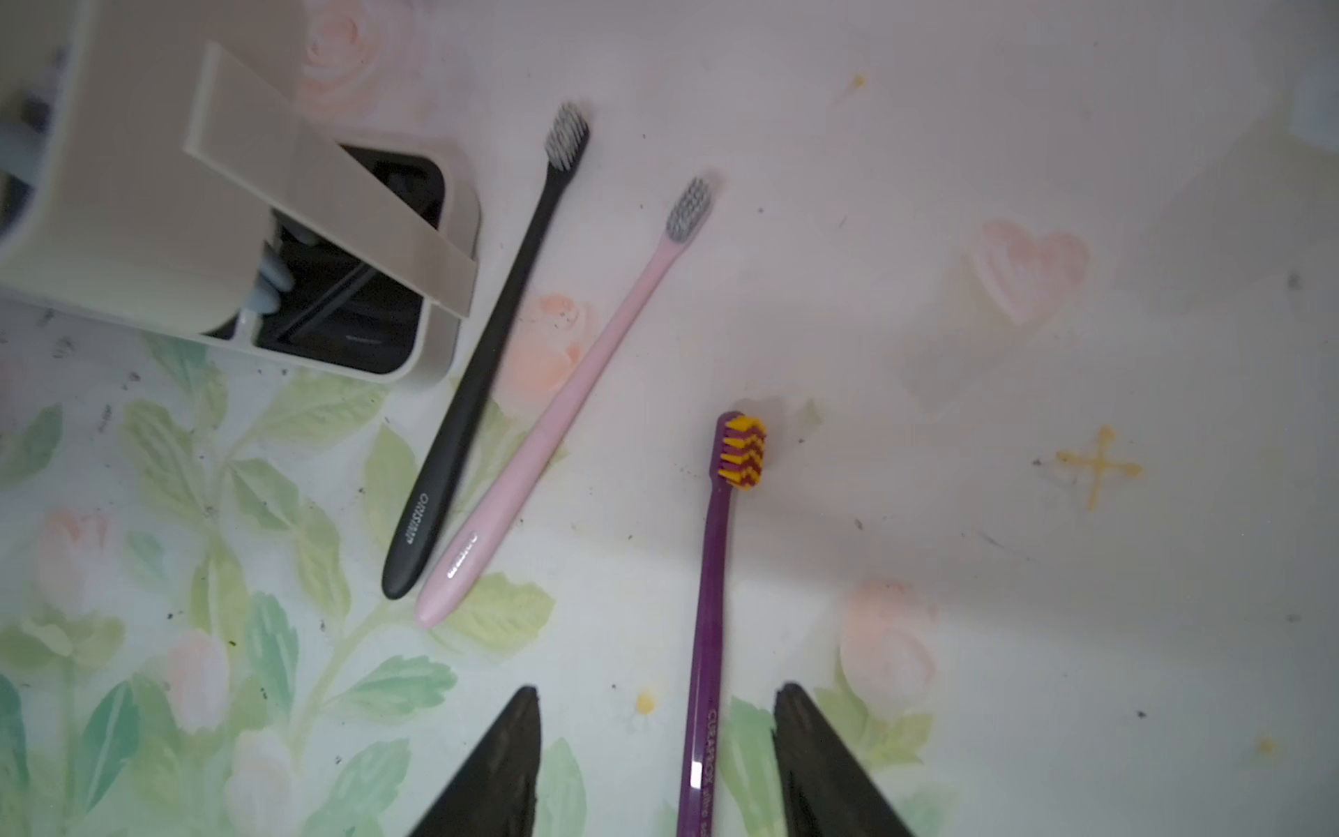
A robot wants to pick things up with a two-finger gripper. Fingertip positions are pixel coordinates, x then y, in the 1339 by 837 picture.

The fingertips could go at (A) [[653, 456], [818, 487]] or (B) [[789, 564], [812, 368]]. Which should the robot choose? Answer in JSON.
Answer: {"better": "A", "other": "misses"}

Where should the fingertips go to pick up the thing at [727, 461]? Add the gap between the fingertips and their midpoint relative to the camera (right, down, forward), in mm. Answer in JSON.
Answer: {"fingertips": [[681, 465], [792, 476]], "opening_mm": 40, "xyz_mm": [28, 12, 169]}

